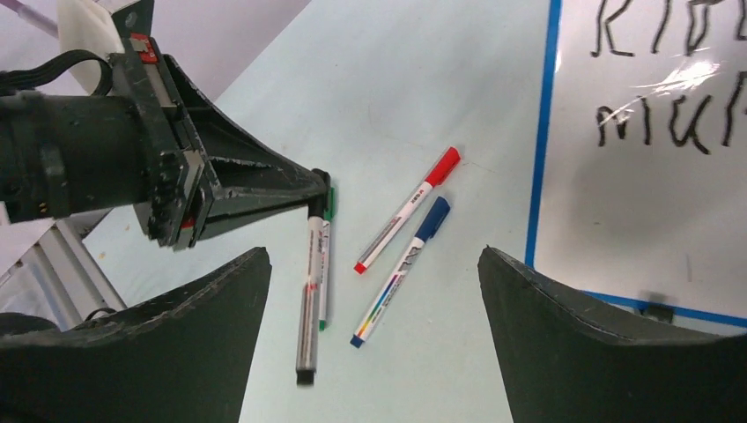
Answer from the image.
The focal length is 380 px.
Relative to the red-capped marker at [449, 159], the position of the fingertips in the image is lower.
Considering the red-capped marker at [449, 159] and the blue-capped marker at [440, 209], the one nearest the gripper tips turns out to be the blue-capped marker.
